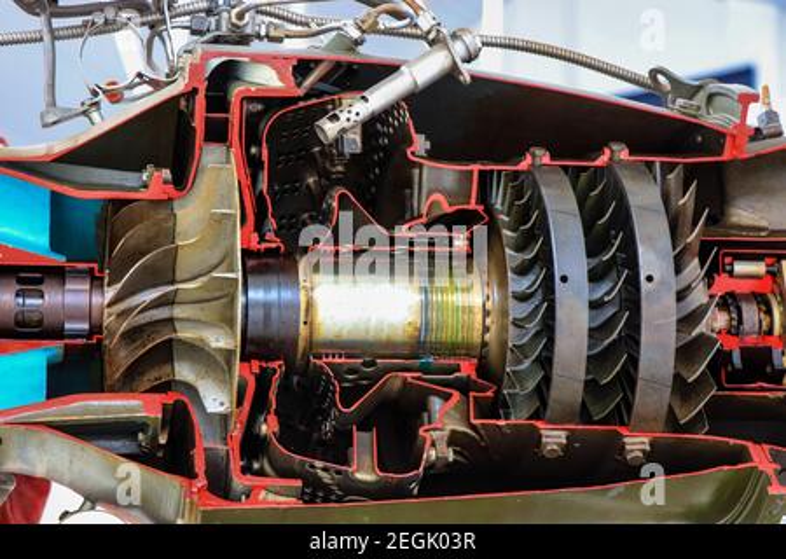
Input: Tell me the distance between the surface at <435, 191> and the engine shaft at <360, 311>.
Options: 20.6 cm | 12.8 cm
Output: 12.8 cm
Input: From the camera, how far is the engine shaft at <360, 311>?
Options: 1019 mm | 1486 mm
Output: 1486 mm
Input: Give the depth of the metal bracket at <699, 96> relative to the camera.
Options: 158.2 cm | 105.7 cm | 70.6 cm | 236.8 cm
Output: 158.2 cm
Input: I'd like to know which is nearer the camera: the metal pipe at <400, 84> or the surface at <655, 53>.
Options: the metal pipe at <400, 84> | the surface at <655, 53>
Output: the metal pipe at <400, 84>
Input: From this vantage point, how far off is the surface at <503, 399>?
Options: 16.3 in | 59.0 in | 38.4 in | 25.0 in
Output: 59.0 in
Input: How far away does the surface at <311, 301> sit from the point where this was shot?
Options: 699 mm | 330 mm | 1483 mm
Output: 1483 mm
